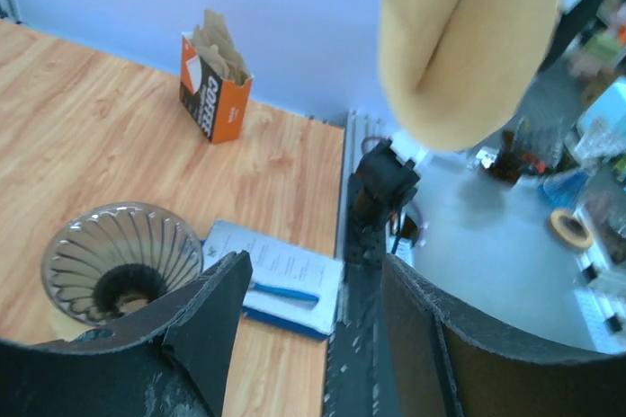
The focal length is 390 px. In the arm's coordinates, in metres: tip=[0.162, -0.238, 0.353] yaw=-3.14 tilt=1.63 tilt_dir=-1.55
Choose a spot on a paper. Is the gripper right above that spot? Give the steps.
Paper: at (287, 267)
Where the gripper would land: below the image
Gap right in the image: about 0.050 m
Gap up in the image: about 0.215 m
Image right, in the arm's axes = (cos(yaw), sin(yaw)) = (cos(-3.14), sin(-3.14)) = (-1.000, -0.002)
Image up, in the arm's axes = (-sin(yaw), cos(yaw)) = (0.002, -1.000)
Move = gap right * image right + gap up * image up = 0.050 * (-1.000, -0.002) + 0.215 * (0.002, -1.000) = (-0.050, -0.215) m
New position = tip + move = (0.162, -0.238) + (-0.050, -0.215) = (0.112, -0.453) m
Distance to move = sqrt((-0.050)^2 + (-0.215)^2) = 0.221 m
Lined up (within 0.02 m)? 0.221 >= 0.02, so no
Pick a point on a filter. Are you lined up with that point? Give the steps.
Filter: at (123, 253)
Where the gripper would land: below the image
Gap right in the image: about -0.118 m
Gap up in the image: about 0.112 m
Image right, in the arm's axes = (cos(yaw), sin(yaw)) = (cos(-3.14), sin(-3.14)) = (-1.000, -0.002)
Image up, in the arm's axes = (-sin(yaw), cos(yaw)) = (0.002, -1.000)
Move = gap right * image right + gap up * image up = -0.118 * (-1.000, -0.002) + 0.112 * (0.002, -1.000) = (0.118, -0.112) m
New position = tip + move = (0.162, -0.238) + (0.118, -0.112) = (0.280, -0.350) m
Distance to move = sqrt(0.118^2 + (-0.112)^2) = 0.163 m
Lined up (within 0.02 m)? 0.163 >= 0.02, so no
